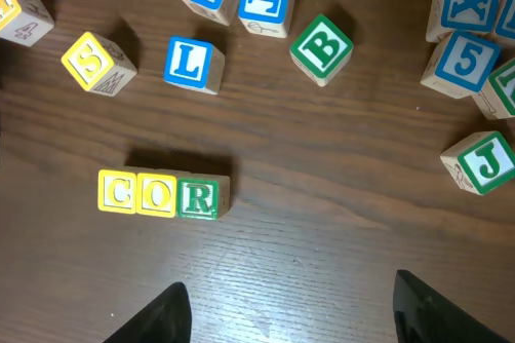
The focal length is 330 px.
[request] Tell me how wide the yellow-faced cube at (156, 195) is. A rough figure will do.
[reply] Looks like 3 centimeters.
[request] Find the true width of the yellow block at (87, 62). A rough figure will do.
[reply] roughly 3 centimeters
[request] What's the camera depth reading for the yellow block at (87, 62)? A rough figure will do.
[reply] 23 centimeters, roughly.
